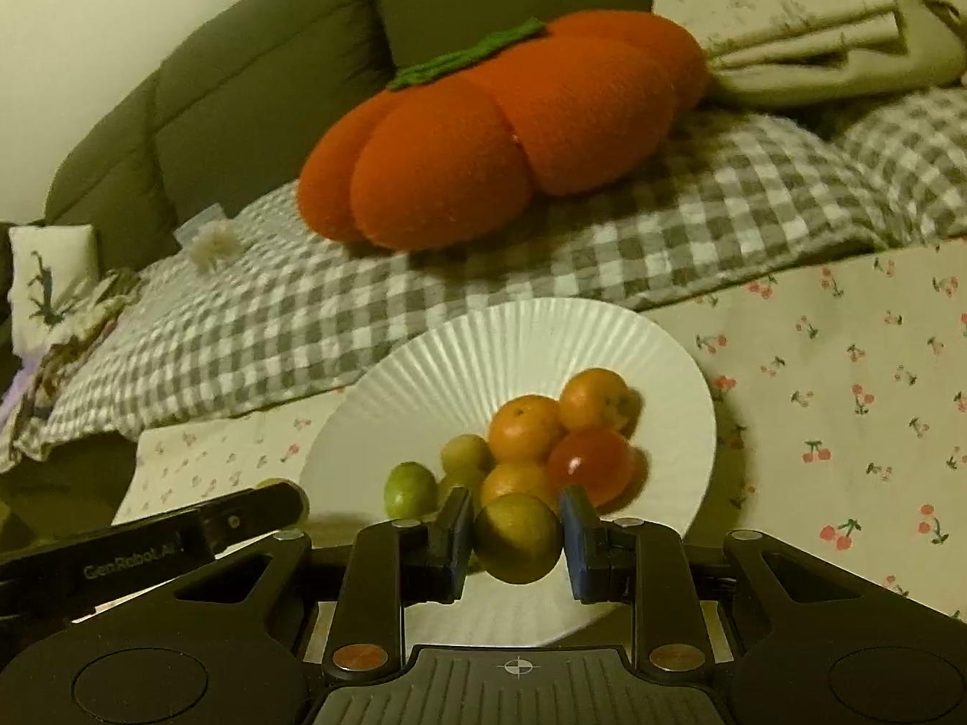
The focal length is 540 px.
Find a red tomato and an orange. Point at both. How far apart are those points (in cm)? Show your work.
Red tomato: at (593, 458), depth ≈ 21.0 cm
Orange: at (525, 429), depth ≈ 24.8 cm
Difference in the image plane ≈ 2.8 cm
Depth difference = 24.8 - 21.0 = 3.8 cm
Distance = √(difference in the image plane² + depth difference²) = √(2.8² + 3.8²) = 4.7 cm
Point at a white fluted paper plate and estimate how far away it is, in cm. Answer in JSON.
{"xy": [440, 387], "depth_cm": 30.9}
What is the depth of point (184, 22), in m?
0.842
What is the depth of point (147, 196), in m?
0.903
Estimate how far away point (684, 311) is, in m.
0.302
